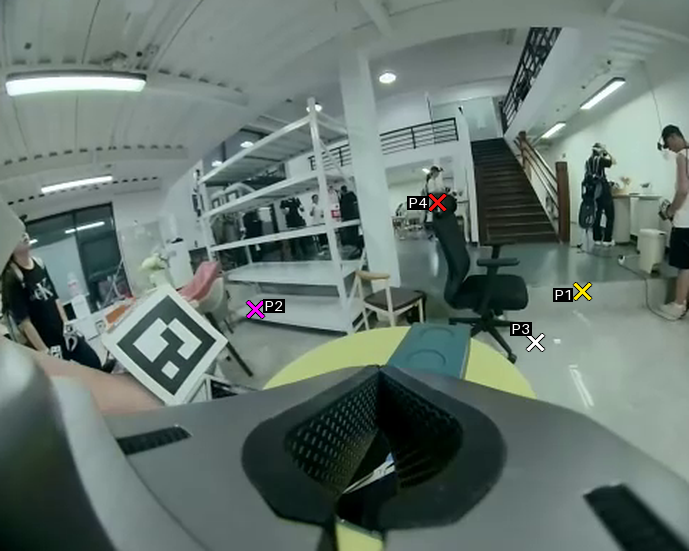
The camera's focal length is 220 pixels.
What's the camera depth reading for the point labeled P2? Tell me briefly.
Looks like 7.9 feet.
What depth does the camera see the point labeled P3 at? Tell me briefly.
The camera is 3.8 feet from the point labeled P3.
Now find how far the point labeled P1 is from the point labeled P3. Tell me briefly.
~2.2 feet
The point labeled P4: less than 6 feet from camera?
yes
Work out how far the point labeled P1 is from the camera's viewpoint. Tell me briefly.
Its depth is about 3.7 feet.
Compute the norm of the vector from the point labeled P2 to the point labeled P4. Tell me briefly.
7.0 feet
